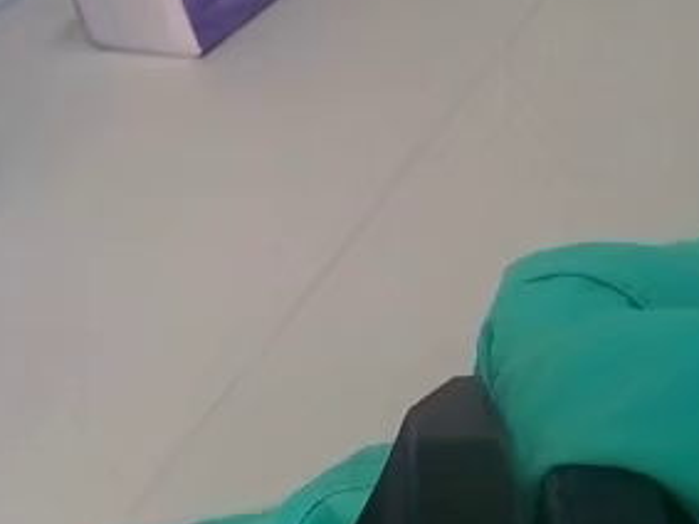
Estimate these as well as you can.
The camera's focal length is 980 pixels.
What distance separates the point at <221, 327> from the camera? Use a full sentence. The camera is separated from the point at <221, 327> by 367 millimeters.
How far is the point at <561, 379> from me, looking through this camera? Use a full sentence. The z-distance from the camera to the point at <561, 379> is 81 millimeters.
Estimate depth: the point at <127, 428>. Use a full sentence. The camera depth at the point at <127, 428> is 332 millimeters.
Please report the distance between the lens and the point at <564, 446>. Use a full sentence. Relative to the camera, the point at <564, 446> sits at a depth of 72 millimeters.
Q: distance between the point at <431, 196> and the point at <127, 428>? Use a full sentence. The real-world distance between the point at <431, 196> and the point at <127, 428> is approximately 156 millimeters.
Which is the closer of the two, the point at <594, 431> or the point at <431, 196>? Use a full sentence. Between the point at <594, 431> and the point at <431, 196>, the lens is nearest to the point at <594, 431>.
Is the point at <277, 367> less than 100 millimeters away from where the picture was taken? (Y/N) N
How far apart, point to point, are the point at <561, 379> and the point at <594, 431>? Use a full sentence. The straight-line distance between the point at <561, 379> and the point at <594, 431> is 8 millimeters.
